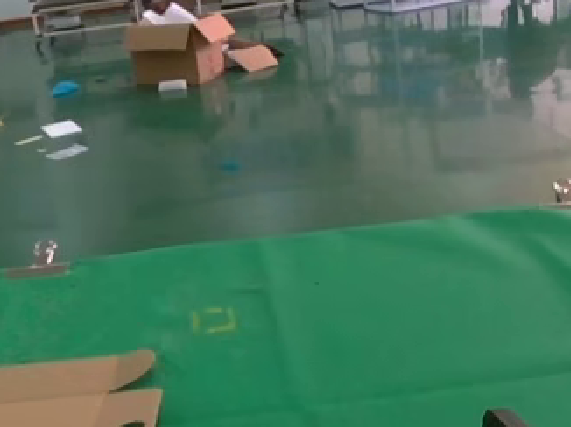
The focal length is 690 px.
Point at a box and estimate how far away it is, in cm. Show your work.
Position in the image: (167, 51)
Edge pixels: (132, 58), (220, 48)
Apparent span = √((220 - 132)² + (58 - 48)²) = 89 px
True span ≈ 57.7 cm
Distance from the camera = focal length × true span / apparent span = 690 × 57.7 / 89 = 447.3 cm
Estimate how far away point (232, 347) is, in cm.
58.4
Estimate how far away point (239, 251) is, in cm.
74.5
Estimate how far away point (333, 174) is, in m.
3.03
